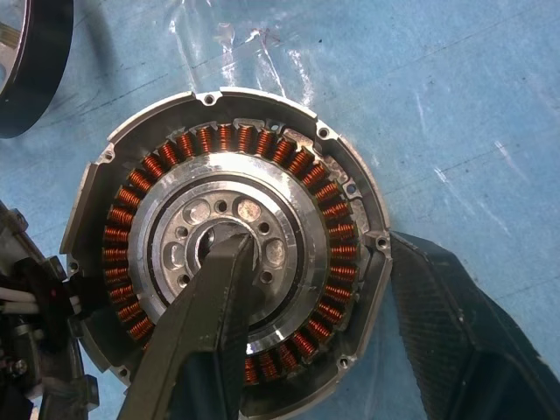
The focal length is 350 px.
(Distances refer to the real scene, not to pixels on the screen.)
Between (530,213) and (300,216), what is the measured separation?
78mm

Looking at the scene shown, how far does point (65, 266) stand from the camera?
134 mm

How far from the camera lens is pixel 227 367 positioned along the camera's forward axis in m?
0.065

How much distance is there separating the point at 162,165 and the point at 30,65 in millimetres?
63

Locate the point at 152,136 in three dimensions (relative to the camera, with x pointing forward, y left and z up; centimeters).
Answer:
(11.4, 4.3, 2.5)

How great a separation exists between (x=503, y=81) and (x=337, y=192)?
0.073 meters

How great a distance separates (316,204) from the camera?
0.106m

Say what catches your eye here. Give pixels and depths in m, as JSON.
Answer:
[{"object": "motor housing", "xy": [279, 302], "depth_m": 0.106}]

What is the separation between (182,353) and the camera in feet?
0.195

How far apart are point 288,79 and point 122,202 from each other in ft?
0.248

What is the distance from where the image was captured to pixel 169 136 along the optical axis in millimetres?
116

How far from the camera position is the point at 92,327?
104 mm

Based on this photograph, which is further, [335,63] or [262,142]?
[335,63]

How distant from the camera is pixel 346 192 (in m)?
0.107

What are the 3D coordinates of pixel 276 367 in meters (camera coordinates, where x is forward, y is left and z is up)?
(0.106, 0.001, -0.048)

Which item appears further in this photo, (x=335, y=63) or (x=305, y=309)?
(x=335, y=63)

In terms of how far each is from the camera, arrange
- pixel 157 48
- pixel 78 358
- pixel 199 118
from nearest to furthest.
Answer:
pixel 78 358 → pixel 199 118 → pixel 157 48

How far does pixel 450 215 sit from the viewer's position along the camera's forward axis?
4.64 inches
